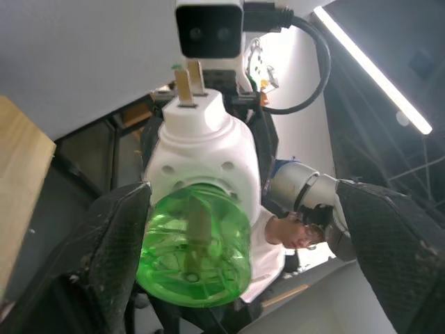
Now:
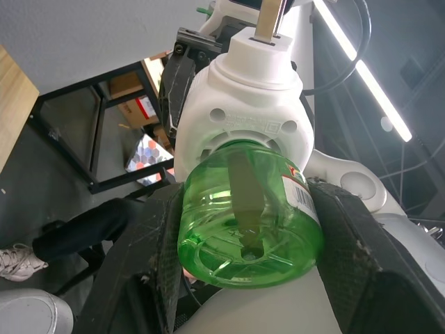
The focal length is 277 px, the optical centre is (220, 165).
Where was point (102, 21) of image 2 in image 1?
[107, 66]
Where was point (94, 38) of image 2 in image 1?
[102, 82]
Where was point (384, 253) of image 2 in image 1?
on the gripper
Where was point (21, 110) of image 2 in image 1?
[39, 166]
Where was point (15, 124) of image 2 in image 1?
[35, 180]
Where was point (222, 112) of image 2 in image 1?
moved
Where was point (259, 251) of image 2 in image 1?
on the gripper
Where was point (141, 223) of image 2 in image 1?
on the gripper
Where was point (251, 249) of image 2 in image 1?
on the gripper
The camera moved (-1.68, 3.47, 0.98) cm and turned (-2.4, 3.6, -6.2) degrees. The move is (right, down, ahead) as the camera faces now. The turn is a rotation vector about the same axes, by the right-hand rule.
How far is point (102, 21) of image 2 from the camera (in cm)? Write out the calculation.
Same point in image 1: (107, 66)
Lens distortion: small
Without the rotation = (107, 66) rotated by (2.4, -3.6, 6.2) degrees = (97, 37)
Disparity in y = 37 - 21 = 16 px
Pixels from centre = 37 - 165 = -128 px
Depth = (focal length * move down - pixels from centre * move ahead) / disparity = (277 * 3.47 - (-128) * 0.98) / 16 = (961.19 - (-125.44)) / 16 = 1086.63 / 16 = 67.9 cm
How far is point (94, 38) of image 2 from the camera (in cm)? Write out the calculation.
Same point in image 1: (102, 82)
Lens distortion: small
Without the rotation = (102, 82) rotated by (2.4, -3.6, 6.2) degrees = (90, 53)
Disparity in y = 53 - 38 = 15 px
Pixels from centre = 53 - 165 = -112 px
Depth = (focal length * move down - pixels from centre * move ahead) / disparity = (277 * 3.47 - (-112) * 0.98) / 15 = (961.19 - (-109.76)) / 15 = 1070.95 / 15 = 71.4 cm
